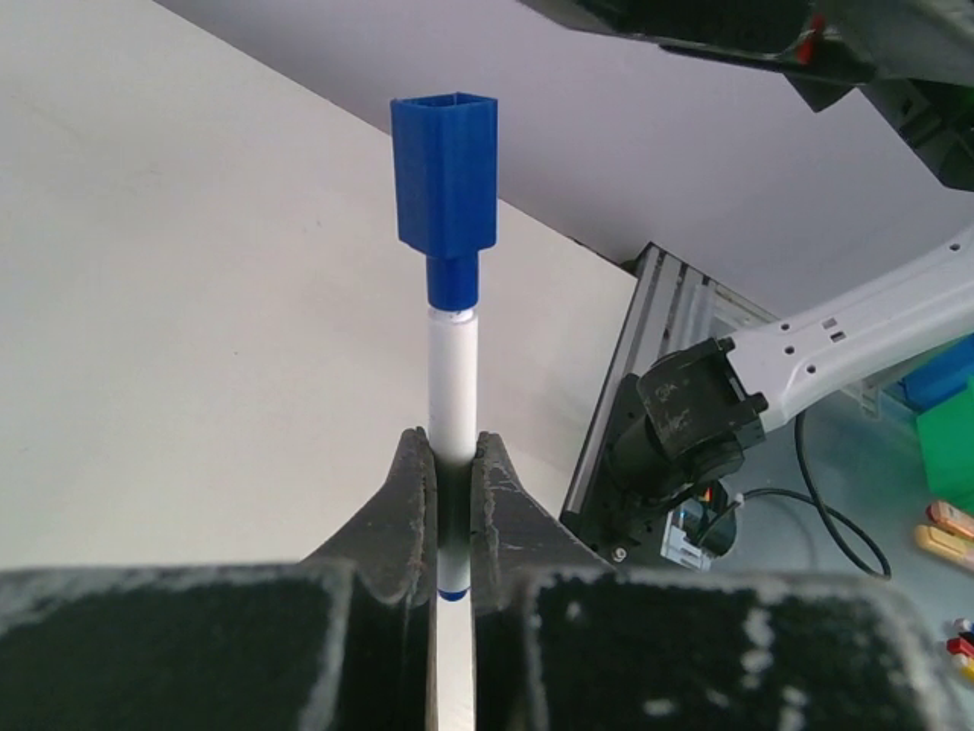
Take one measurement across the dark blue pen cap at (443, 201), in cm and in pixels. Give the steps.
Actual span ~ 1.6 cm
Edge pixels: (397, 201), (496, 201)
Span in the image = 496 - 397 = 99 px
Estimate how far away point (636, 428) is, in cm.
50.1
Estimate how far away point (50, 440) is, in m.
0.418
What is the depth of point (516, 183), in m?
0.768
